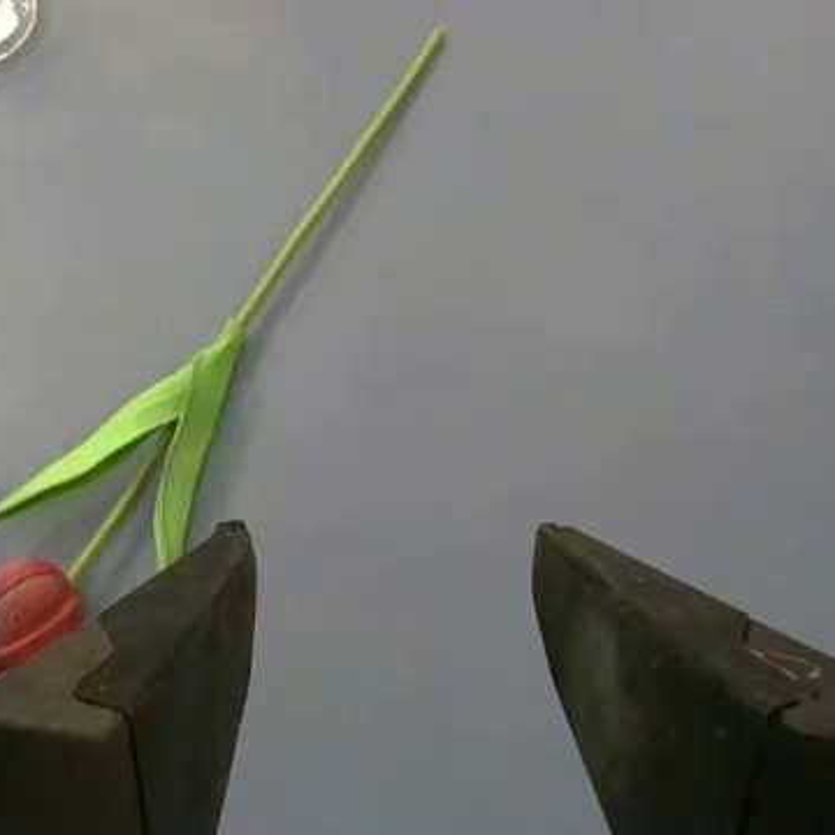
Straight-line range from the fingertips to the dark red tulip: 0.17 m.
